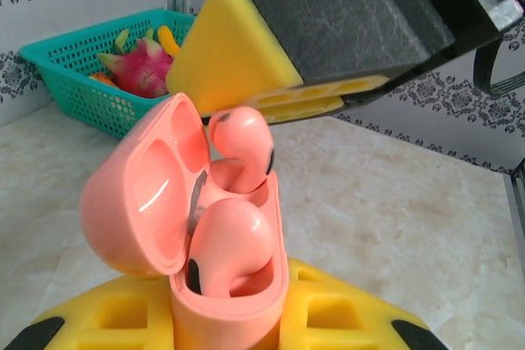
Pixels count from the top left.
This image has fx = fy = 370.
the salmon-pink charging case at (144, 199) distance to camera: 0.06 metres
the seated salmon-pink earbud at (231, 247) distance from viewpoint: 0.06 metres
